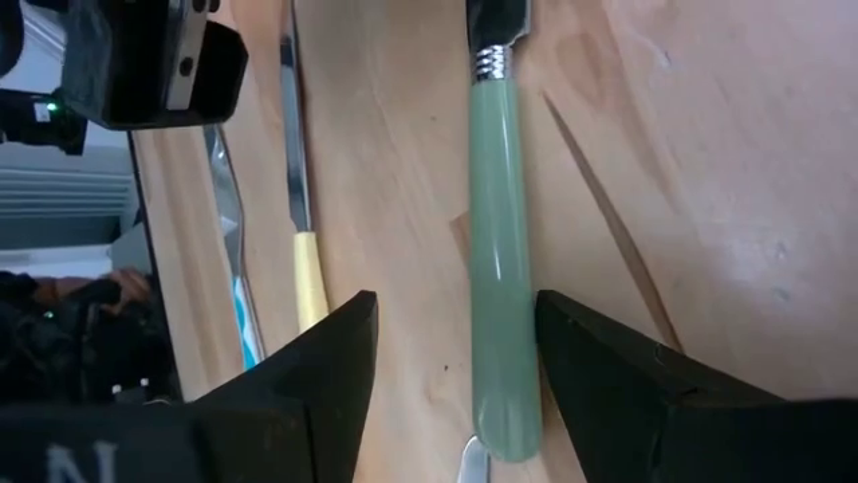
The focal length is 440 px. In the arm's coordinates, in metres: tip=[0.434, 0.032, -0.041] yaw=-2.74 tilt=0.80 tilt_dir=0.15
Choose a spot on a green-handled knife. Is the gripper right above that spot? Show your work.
Green-handled knife: at (500, 255)
Where the gripper would land: (472, 308)
Gap right in the picture ≈ 0.006 m
Gap up in the picture ≈ 0.015 m
Picture right, in the arm's axes = (cos(yaw), sin(yaw)) = (cos(-2.74), sin(-2.74)) = (-0.920, -0.391)
Picture up, in the arm's axes = (-sin(yaw), cos(yaw)) = (0.391, -0.920)
Move = gap right × picture right + gap up × picture up = 0.006 × (-0.920, -0.391) + 0.015 × (0.391, -0.920) = (0.000, -0.016) m
Goal = tip + move = (0.434, 0.032) + (0.000, -0.016) = (0.434, 0.016) m
Distance to move = √(0.000² + (-0.016)²) = 0.016 m
Lined up (within 0.02 m)? 0.016 < 0.02, so yes
